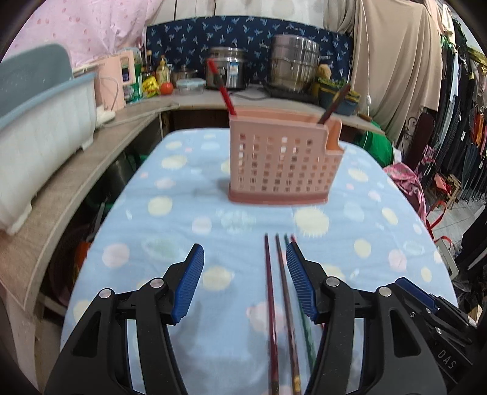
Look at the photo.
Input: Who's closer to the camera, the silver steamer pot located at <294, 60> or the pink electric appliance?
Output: pink electric appliance
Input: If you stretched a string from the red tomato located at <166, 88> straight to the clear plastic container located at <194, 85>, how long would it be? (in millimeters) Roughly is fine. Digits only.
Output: 163
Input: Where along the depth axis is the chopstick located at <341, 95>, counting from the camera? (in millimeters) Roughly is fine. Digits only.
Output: 214
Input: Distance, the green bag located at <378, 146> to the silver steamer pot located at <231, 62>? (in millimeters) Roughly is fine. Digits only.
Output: 972
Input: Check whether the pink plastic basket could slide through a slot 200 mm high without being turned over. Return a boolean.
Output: true
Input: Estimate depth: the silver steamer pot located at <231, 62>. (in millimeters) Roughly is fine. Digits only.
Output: 796
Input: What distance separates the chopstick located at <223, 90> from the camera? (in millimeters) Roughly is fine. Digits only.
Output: 208
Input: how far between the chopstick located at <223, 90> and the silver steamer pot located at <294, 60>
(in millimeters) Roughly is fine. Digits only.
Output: 799
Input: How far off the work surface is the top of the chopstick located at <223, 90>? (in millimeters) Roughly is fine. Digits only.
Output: 219
